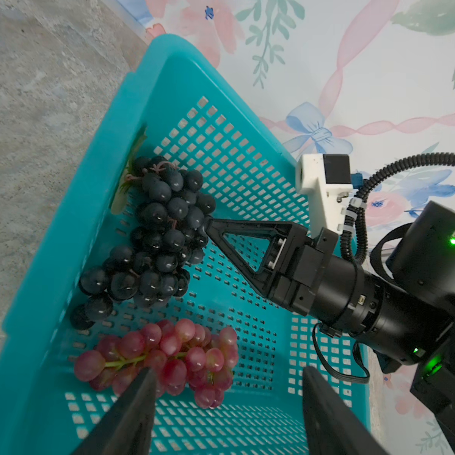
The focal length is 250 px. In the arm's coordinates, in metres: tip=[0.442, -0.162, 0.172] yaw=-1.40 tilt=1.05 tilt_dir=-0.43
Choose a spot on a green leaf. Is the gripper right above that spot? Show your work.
Green leaf: pixel (436, 18)
Spot straight below the gripper: (99, 351)
Offset right in the image ≈ 0.220 m
Offset up in the image ≈ 0.312 m
Image right, in the arm's axes = (cos(yaw), sin(yaw)) = (cos(-1.40), sin(-1.40)) = (0.170, -0.985)
Image up, in the arm's axes = (-sin(yaw), cos(yaw)) = (0.985, 0.170)
Move = offset right · image right + offset up · image up = 0.220 · (0.170, -0.985) + 0.312 · (0.985, 0.170) = (0.345, -0.164) m
Goal = tip + move = (0.442, -0.162) + (0.345, -0.164) = (0.787, -0.326) m
Distance to move = √(0.345² + (-0.164)²) = 0.382 m
Lined up (within 0.02 m)? 0.382 ≥ 0.02, so no
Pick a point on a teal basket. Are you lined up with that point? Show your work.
Teal basket: pixel (229, 138)
Spot straight below the gripper: (99, 351)
Offset right in the image ≈ 0.066 m
Offset up in the image ≈ 0.173 m
Image right, in the arm's axes = (cos(yaw), sin(yaw)) = (cos(-1.40), sin(-1.40)) = (0.170, -0.985)
Image up, in the arm's axes = (-sin(yaw), cos(yaw)) = (0.985, 0.170)
Move = offset right · image right + offset up · image up = 0.066 · (0.170, -0.985) + 0.173 · (0.985, 0.170) = (0.182, -0.036) m
Goal = tip + move = (0.442, -0.162) + (0.182, -0.036) = (0.624, -0.198) m
Distance to move = √(0.182² + (-0.036)²) = 0.186 m
Lined up (within 0.02 m)? 0.186 ≥ 0.02, so no
